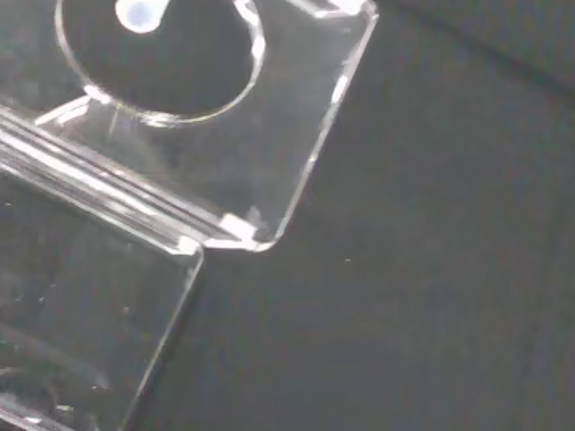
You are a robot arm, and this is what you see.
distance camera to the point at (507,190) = 47.6 cm
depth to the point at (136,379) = 37.4 cm
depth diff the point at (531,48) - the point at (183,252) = 11.7 cm
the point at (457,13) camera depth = 51.2 cm
